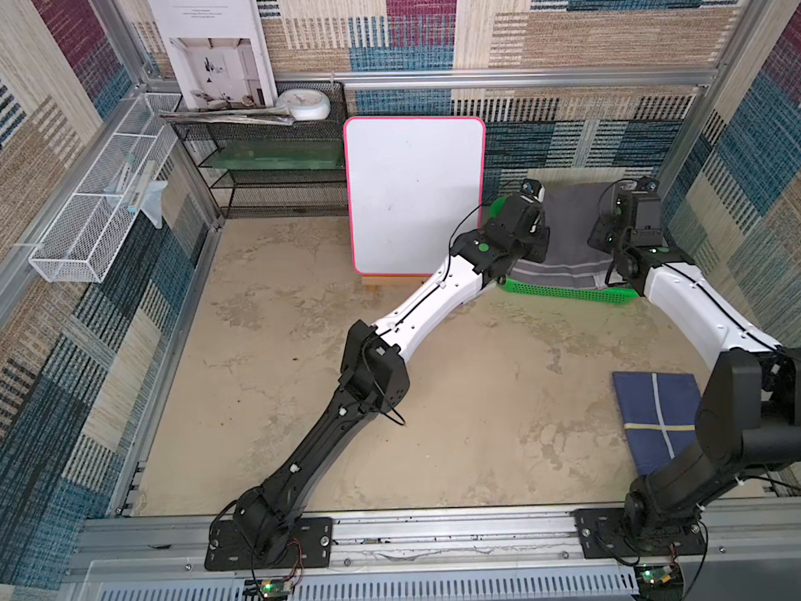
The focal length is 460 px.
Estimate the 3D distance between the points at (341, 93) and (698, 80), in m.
0.748
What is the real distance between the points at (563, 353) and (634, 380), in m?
0.144
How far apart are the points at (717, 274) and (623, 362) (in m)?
0.303
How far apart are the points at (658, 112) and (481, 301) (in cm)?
59.9
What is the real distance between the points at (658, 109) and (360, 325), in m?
0.869
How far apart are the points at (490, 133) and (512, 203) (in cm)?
43.1
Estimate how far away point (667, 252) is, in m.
0.656
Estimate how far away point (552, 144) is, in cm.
112.5
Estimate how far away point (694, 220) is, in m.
1.089
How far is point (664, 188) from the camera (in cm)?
119.0
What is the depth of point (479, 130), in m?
0.891
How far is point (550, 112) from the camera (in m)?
1.058
